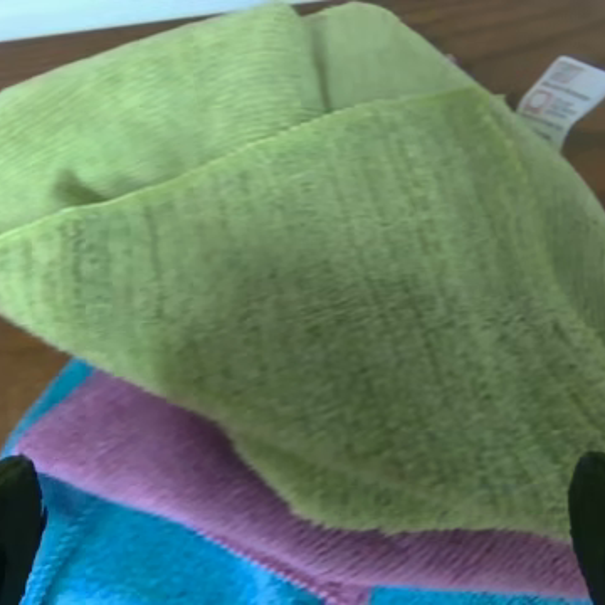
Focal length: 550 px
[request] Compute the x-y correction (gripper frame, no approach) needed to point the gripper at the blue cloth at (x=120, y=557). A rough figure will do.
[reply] left by 5cm; down by 7cm
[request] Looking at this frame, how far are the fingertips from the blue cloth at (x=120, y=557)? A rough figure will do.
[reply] ~10cm
